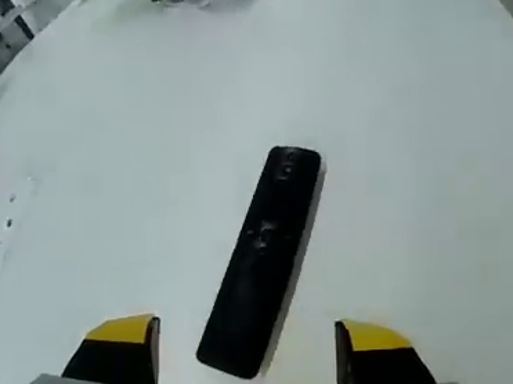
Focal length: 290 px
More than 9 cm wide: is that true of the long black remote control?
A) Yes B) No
B
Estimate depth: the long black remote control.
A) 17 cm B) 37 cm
A
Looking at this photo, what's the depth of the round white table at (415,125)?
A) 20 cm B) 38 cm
A
